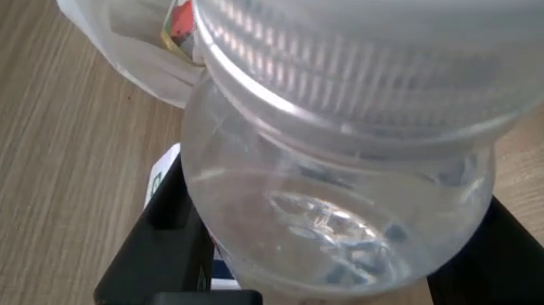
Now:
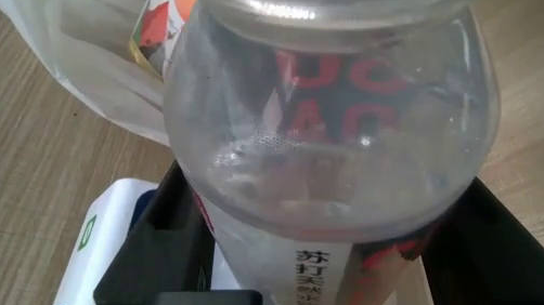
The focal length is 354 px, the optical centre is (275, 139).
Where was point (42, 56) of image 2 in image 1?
[106, 54]
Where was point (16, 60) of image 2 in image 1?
[79, 56]
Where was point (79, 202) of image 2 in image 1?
[143, 166]
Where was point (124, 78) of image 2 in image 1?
[163, 65]
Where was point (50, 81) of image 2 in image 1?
[106, 71]
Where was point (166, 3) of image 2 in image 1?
[191, 1]
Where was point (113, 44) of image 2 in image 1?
[150, 37]
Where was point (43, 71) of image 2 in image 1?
[102, 64]
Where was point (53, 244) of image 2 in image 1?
[130, 197]
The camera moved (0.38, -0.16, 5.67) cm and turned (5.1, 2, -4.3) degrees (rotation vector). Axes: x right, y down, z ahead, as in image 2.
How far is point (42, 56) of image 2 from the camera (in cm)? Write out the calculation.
Same point in image 1: (106, 54)
Lens distortion: small
Corrected for the turn = (106, 54) rotated by (-5.1, -2, 4.3) degrees = (100, 73)
Parallax in x = 100 - 42 = 58 px
Pixels from centre = 100 - 275 = -175 px
Depth = (focal length * move right - pixels from centre * move ahead) / parallax = (354 * 0.38 - (-175) * 5.67) / 58 = (134.52 - (-992.25)) / 58 = 1126.77 / 58 = 19.4 cm
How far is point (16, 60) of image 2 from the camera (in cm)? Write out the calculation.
Same point in image 1: (79, 56)
Lens distortion: small
Corrected for the turn = (79, 56) rotated by (-5.1, -2, 4.3) degrees = (72, 72)
Parallax in x = 72 - 16 = 56 px
Pixels from centre = 72 - 275 = -203 px
Depth = (focal length * move right - pixels from centre * move ahead) / parallax = (354 * 0.38 - (-203) * 5.67) / 56 = (134.52 - (-1151.01)) / 56 = 1285.53 / 56 = 23.0 cm
